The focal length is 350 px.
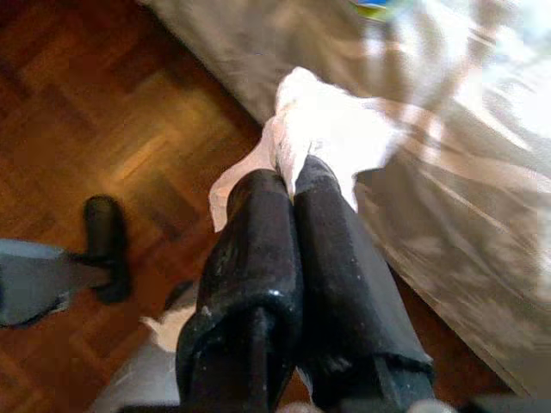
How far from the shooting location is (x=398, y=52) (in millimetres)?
193

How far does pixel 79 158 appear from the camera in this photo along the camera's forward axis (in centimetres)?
68.2

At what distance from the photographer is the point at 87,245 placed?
0.651 m

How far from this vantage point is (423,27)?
0.187 m

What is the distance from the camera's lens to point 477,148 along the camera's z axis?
0.204 meters

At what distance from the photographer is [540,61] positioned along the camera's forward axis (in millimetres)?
191

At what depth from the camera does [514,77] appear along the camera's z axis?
19.1cm

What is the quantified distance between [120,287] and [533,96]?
26.86 inches

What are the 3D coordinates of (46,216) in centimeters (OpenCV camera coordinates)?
(-45.1, 2.9, 68.6)

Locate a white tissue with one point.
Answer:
[331, 128]

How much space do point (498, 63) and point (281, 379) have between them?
0.208 m

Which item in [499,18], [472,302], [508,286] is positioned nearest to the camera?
[499,18]

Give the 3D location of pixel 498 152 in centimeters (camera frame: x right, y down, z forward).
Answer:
(13.1, -2.9, 20.1)

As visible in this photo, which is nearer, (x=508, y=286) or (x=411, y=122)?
(x=411, y=122)

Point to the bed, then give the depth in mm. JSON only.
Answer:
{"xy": [483, 224], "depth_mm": 227}

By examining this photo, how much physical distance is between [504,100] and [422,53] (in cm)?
5.4

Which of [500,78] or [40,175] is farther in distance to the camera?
[40,175]

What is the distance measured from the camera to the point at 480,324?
1.192 ft

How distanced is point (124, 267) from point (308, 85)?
2.126ft
